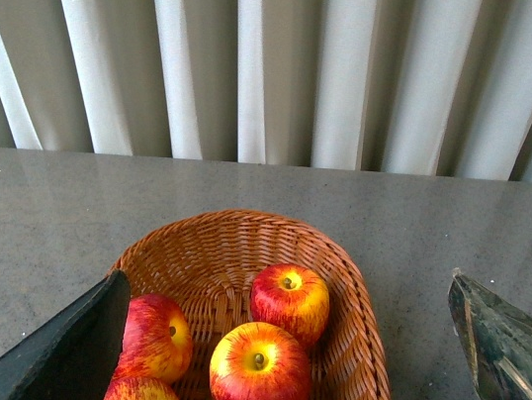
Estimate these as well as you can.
How far is the apple @ [260, 369] from the end of the gripper fingers (inches)?
7.6 inches

